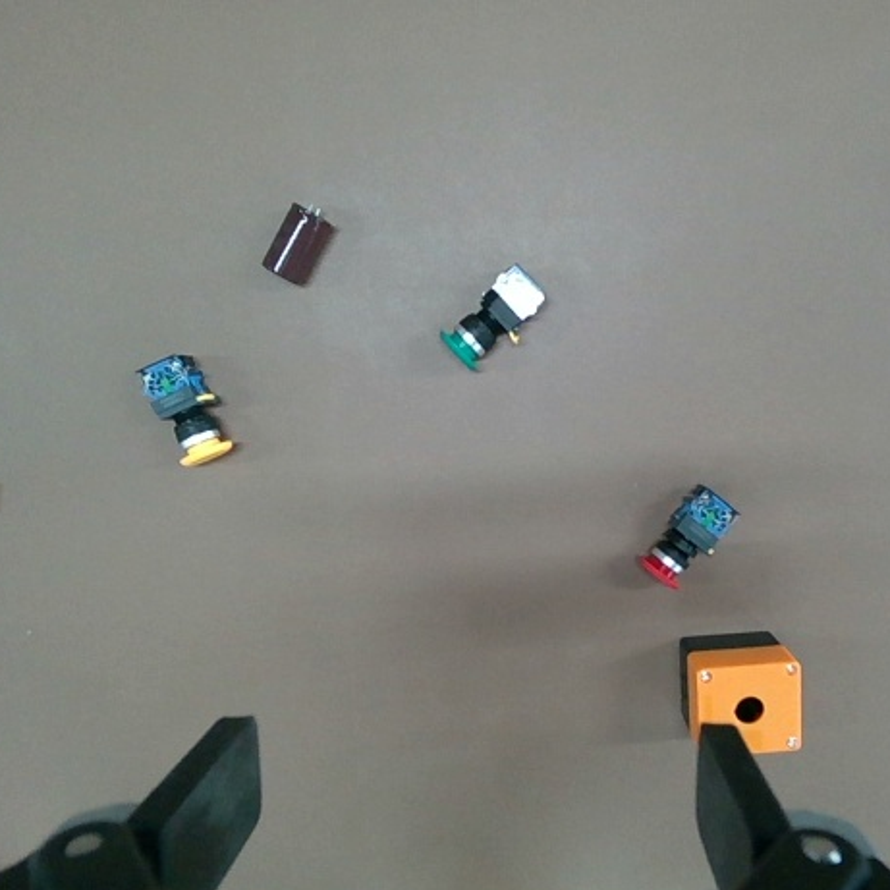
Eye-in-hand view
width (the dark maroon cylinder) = 3.4 cm
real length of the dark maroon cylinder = 5.5 cm
